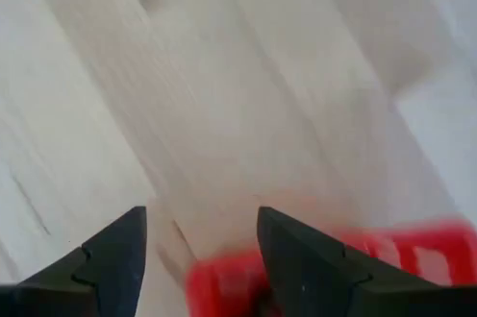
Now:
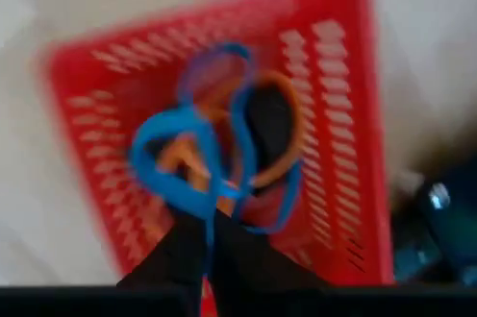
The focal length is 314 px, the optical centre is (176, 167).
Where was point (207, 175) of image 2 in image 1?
out of view
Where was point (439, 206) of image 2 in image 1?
out of view
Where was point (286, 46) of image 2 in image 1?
[376, 249]
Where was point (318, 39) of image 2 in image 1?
[418, 261]
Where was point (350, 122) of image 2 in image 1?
out of view
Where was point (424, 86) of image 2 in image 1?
out of view
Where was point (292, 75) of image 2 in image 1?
hidden
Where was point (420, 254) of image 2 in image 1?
out of view
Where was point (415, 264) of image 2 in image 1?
out of view
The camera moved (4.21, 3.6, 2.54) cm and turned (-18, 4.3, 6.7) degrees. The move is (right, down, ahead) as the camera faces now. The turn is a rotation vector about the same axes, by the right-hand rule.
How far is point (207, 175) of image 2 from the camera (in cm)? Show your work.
In image 1: out of view, so can't triangulate
Estimated depth ≈ 13.9 cm
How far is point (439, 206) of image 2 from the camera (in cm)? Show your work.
In image 1: out of view, so can't triangulate
Estimated depth ≈ 16.4 cm
